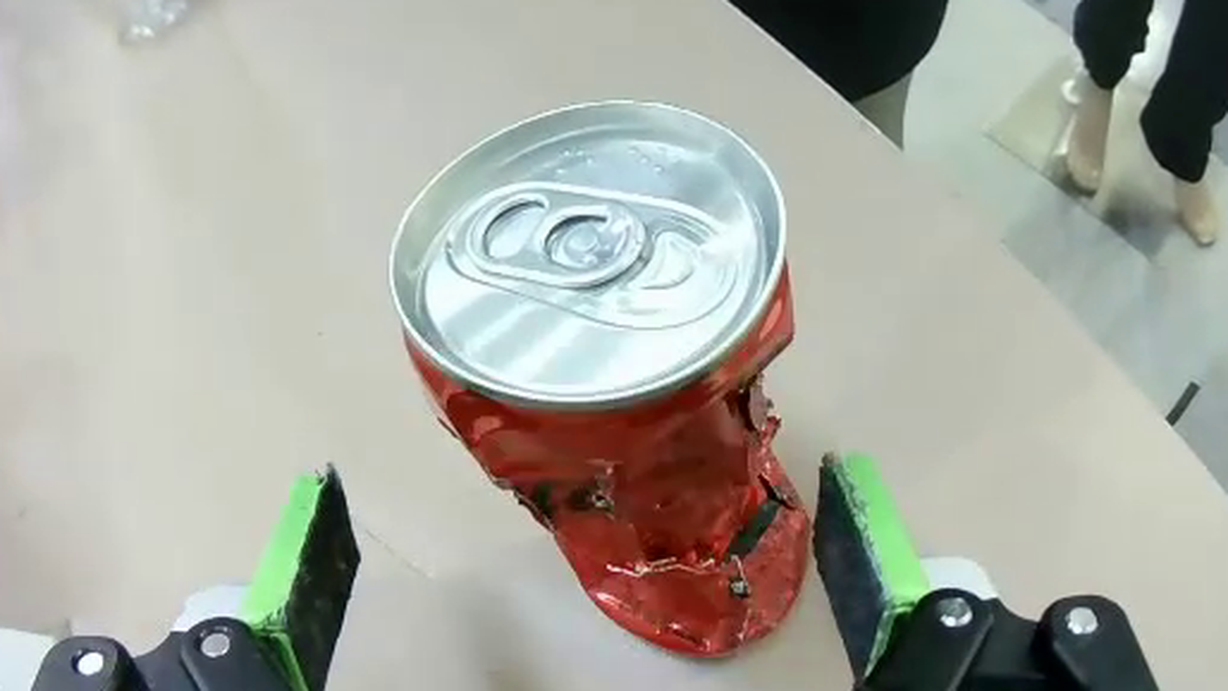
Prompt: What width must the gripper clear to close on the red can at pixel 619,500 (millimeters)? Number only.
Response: 43

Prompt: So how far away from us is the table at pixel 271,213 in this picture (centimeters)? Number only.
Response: 30.4

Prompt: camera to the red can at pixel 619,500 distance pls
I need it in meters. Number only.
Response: 0.130

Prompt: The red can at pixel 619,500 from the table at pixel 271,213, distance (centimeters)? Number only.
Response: 21.4

